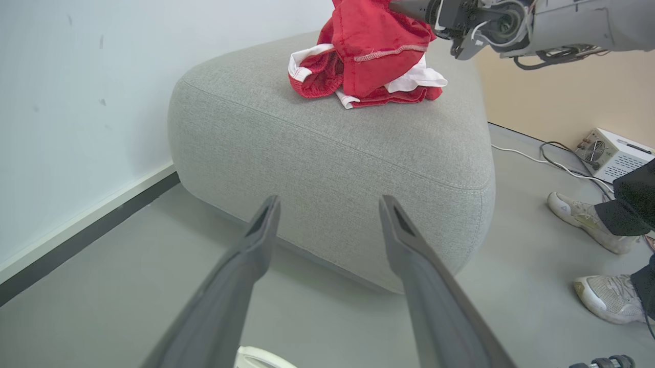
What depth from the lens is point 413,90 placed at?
39.6cm

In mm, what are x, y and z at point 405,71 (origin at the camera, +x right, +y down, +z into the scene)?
(104, -169, 334)

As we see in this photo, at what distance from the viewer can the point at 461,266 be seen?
1.204 ft

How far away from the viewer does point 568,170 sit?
110.6 cm

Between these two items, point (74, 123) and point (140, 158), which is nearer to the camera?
point (74, 123)

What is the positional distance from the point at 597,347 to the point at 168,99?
1.099 metres

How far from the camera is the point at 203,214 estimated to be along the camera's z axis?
580 millimetres

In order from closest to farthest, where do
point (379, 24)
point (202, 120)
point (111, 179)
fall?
point (379, 24)
point (202, 120)
point (111, 179)

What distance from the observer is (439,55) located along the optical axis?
65.7 cm

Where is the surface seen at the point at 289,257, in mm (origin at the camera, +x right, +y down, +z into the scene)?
(-85, 139, 546)

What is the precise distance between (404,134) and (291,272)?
35.7 centimetres

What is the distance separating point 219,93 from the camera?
14.53 inches

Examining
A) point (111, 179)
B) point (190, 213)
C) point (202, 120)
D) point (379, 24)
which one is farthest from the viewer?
point (190, 213)

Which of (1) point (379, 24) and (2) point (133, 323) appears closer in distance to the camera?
(1) point (379, 24)

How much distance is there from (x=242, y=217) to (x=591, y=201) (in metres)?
1.324

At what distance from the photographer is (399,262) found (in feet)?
0.322

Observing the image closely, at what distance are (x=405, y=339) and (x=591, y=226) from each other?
0.785m

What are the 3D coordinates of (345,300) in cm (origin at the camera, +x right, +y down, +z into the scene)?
(3.4, 21.5, 50.2)

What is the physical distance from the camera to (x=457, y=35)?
0.919 ft

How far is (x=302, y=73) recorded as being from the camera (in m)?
0.338

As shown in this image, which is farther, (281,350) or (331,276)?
(331,276)

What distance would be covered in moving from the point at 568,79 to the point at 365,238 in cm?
143.8

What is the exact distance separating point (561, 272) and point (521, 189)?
0.369 meters
